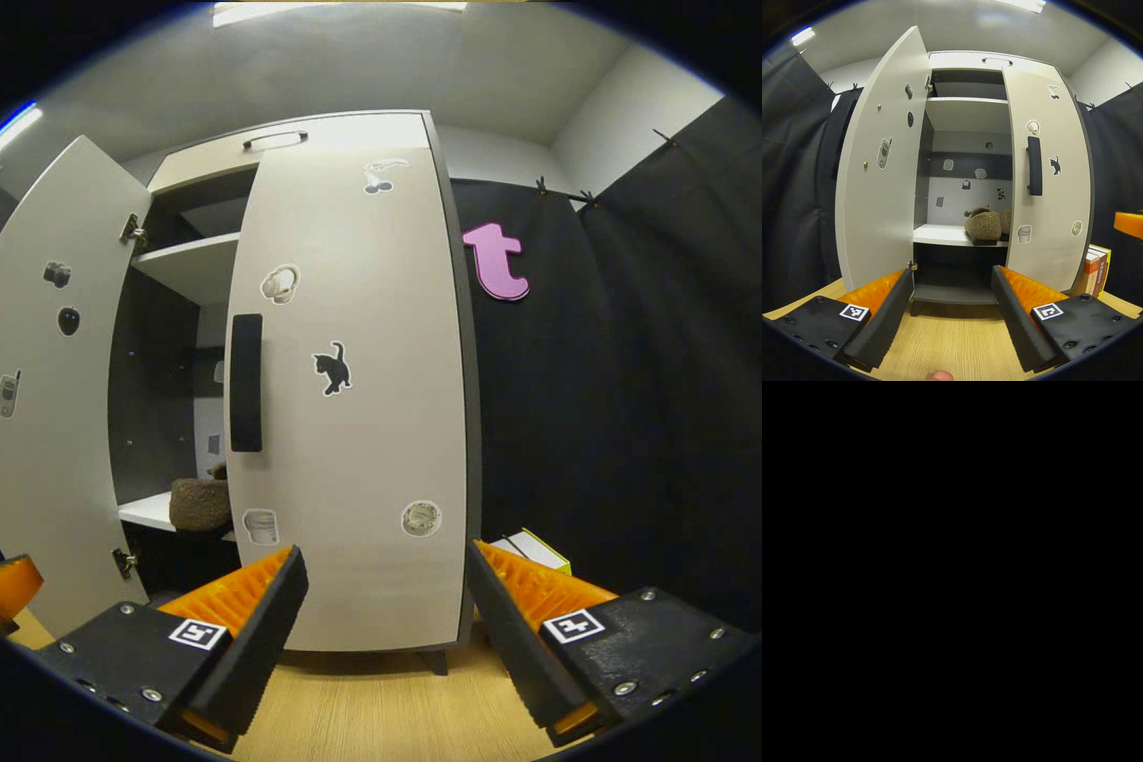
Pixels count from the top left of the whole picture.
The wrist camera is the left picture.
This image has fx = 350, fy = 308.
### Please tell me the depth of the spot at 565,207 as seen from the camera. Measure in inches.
37.1 inches.

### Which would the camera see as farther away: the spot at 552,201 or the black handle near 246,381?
The spot at 552,201.

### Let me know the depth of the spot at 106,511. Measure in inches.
13.5 inches.

